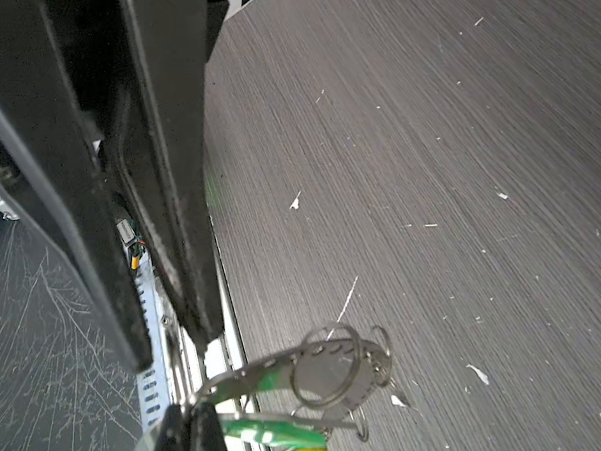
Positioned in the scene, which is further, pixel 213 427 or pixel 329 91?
pixel 329 91

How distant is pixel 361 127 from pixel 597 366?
25.2 cm

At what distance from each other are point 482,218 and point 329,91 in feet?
0.661

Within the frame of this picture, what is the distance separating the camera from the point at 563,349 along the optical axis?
361 mm

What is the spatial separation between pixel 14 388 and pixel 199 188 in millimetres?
585

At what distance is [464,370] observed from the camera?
1.227ft

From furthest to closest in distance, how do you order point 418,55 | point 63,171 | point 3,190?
point 418,55 → point 3,190 → point 63,171

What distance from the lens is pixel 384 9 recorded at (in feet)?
1.691

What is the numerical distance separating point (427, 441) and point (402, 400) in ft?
0.093

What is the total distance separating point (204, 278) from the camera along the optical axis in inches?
3.71

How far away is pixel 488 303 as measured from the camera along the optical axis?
384mm

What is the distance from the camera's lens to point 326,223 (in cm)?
45.0

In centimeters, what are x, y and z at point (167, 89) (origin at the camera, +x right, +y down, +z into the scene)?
(-3.0, -2.9, 9.1)

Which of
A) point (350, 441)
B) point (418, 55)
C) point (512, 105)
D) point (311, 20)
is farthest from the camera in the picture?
point (311, 20)

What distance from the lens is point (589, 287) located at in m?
0.368

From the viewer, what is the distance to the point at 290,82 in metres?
0.529

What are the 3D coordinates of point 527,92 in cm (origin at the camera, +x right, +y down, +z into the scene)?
(18.9, -11.2, 42.9)

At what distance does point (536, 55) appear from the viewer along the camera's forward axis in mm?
437

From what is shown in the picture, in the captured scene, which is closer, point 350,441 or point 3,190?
point 3,190

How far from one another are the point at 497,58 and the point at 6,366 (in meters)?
0.669

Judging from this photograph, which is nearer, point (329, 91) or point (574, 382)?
point (574, 382)

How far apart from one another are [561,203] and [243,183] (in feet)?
0.933

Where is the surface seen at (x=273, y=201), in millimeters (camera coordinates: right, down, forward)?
(-33, -25, 480)
